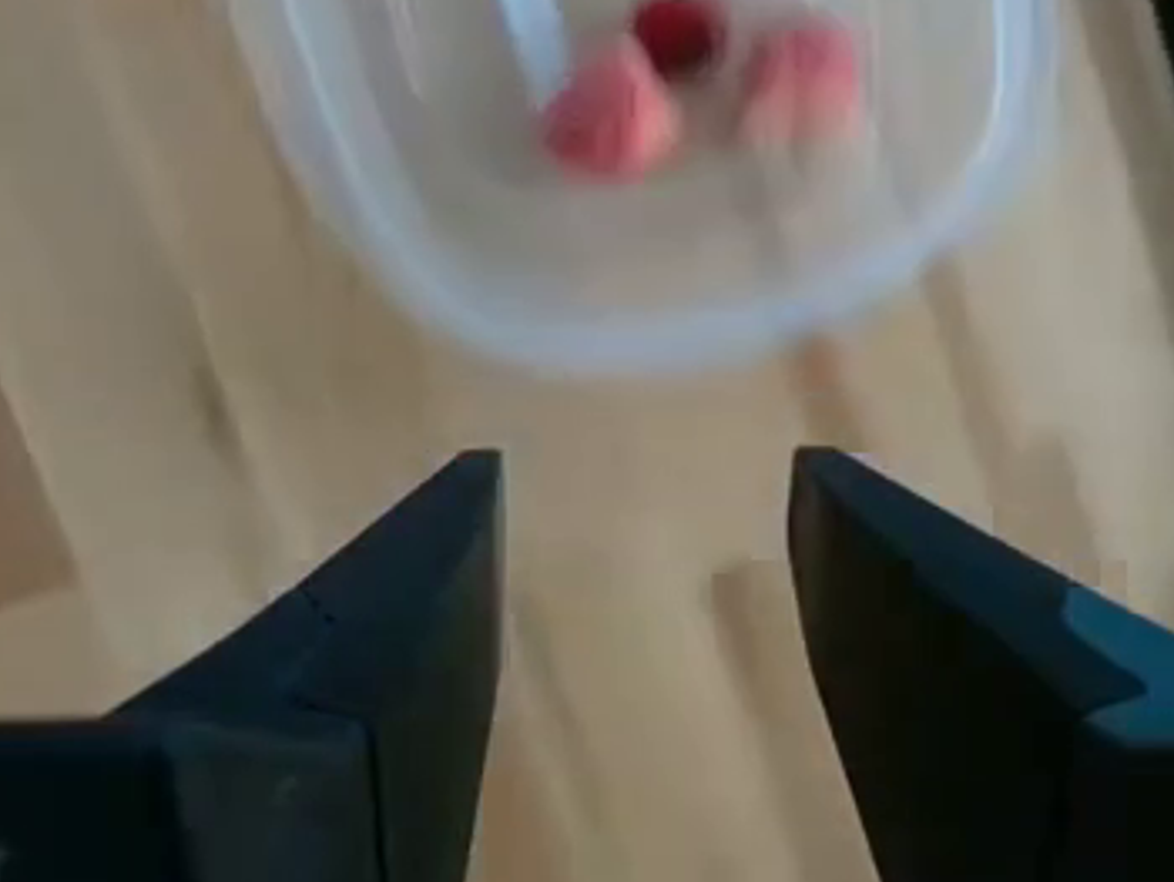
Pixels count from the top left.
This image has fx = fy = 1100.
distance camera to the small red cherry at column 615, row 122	255 mm.
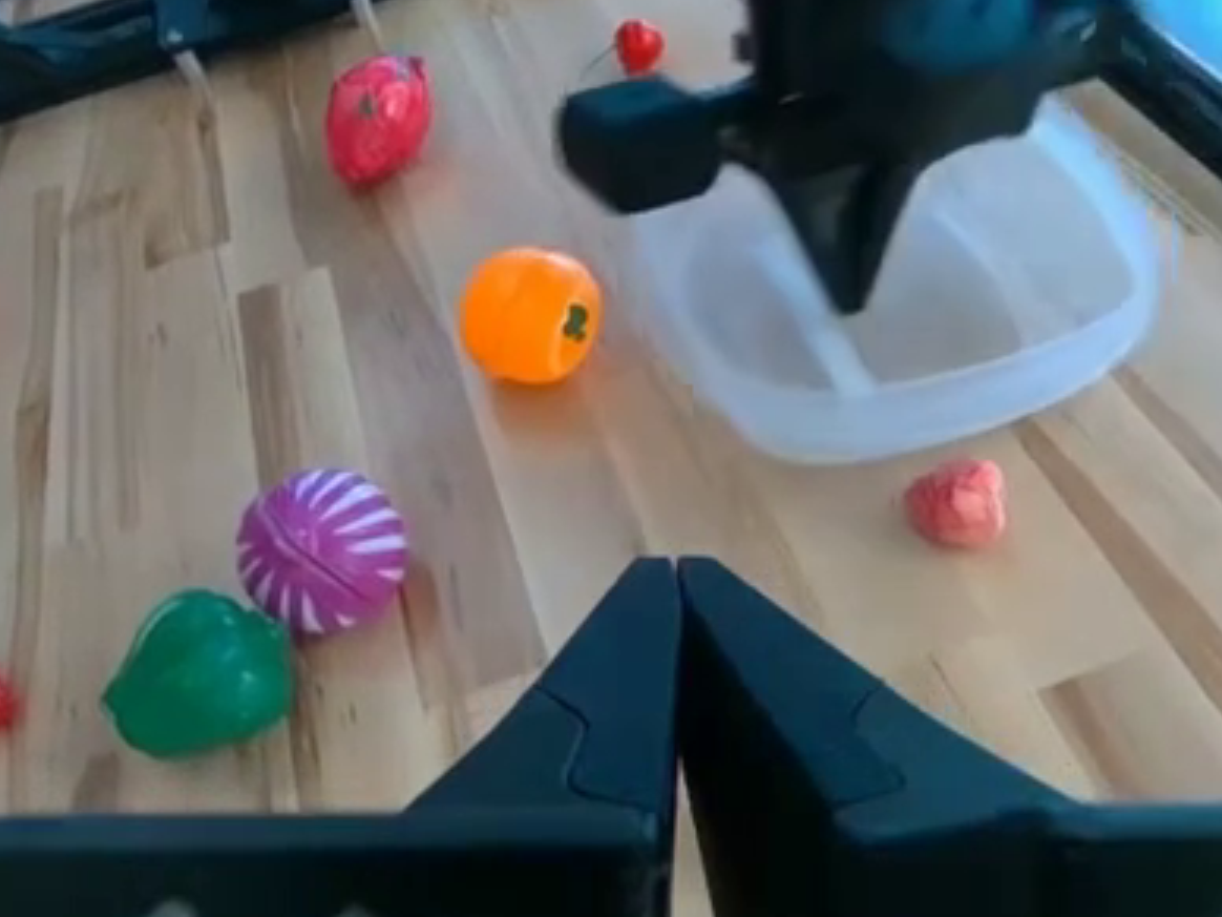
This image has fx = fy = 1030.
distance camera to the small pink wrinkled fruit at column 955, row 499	326 mm.
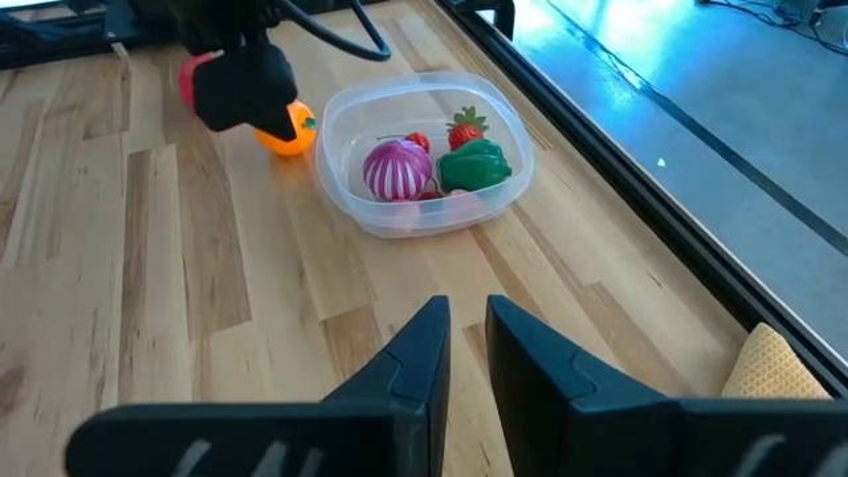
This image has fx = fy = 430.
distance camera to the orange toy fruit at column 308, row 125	398 mm.
